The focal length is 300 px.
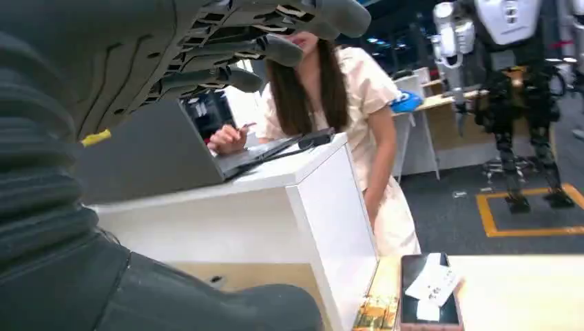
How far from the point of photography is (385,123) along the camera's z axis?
2.502 feet

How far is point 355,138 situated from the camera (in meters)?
0.779

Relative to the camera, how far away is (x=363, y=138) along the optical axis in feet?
2.572

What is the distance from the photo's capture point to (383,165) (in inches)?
30.03
